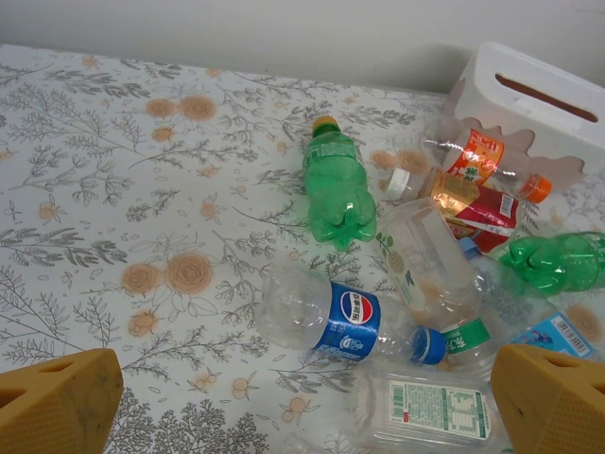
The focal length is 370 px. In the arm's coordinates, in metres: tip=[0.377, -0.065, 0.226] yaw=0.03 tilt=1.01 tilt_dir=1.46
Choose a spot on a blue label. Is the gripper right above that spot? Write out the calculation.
Blue label: at (350, 336)
Spot straight below the gripper: (244, 425)
Error right in the image ≈ 0.069 m
Error up in the image ≈ 0.056 m
Image right, in the arm's axes = (cos(yaw), sin(yaw)) = (cos(0.03), sin(0.03)) = (1.000, 0.030)
Image up, in the arm's axes = (-sin(yaw), cos(yaw)) = (-0.030, 1.000)
Move = error right × image right + error up × image up = 0.069 × (1.000, 0.030) + 0.056 × (-0.030, 1.000) = (0.067, 0.058) m
Target = tip + move = (0.377, -0.065) + (0.067, 0.058) = (0.444, -0.007) m
Length of the move = √(0.067² + 0.058²) = 0.089 m
Lined up (within 0.02 m)? 0.089 ≥ 0.02, so no
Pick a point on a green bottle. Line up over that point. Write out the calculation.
Green bottle: at (343, 207)
Spot straight below the gripper: (244, 425)
Error right in the image ≈ 0.068 m
Error up in the image ≈ 0.163 m
Image right, in the arm's axes = (cos(yaw), sin(yaw)) = (cos(0.03), sin(0.03)) = (1.000, 0.030)
Image up, in the arm's axes = (-sin(yaw), cos(yaw)) = (-0.030, 1.000)
Move = error right × image right + error up × image up = 0.068 × (1.000, 0.030) + 0.163 × (-0.030, 1.000) = (0.063, 0.165) m
Target = tip + move = (0.377, -0.065) + (0.063, 0.165) = (0.440, 0.100) m
Length of the move = √(0.063² + 0.165²) = 0.177 m
Already lined up (within 0.02 m)? 0.177 ≥ 0.02, so no
